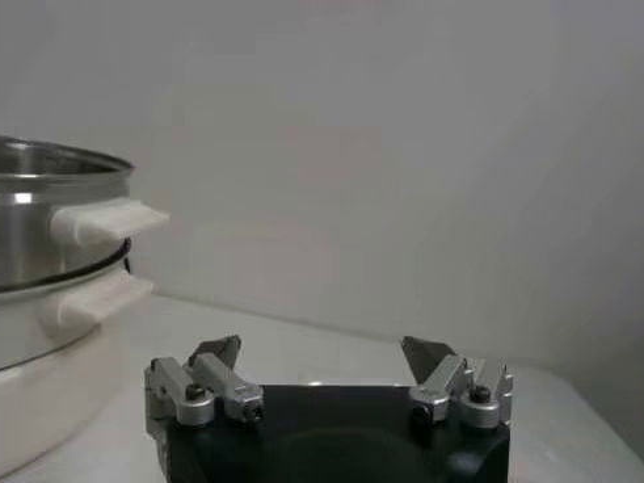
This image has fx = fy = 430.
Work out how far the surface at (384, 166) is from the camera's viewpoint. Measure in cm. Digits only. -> 58.4
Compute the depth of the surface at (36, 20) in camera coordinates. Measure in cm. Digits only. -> 61.0
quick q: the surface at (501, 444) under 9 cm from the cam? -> No
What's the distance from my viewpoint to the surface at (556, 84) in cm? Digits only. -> 53.5
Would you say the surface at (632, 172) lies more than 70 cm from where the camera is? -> No
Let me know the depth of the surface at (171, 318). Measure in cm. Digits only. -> 58.8
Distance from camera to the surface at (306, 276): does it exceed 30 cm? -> Yes
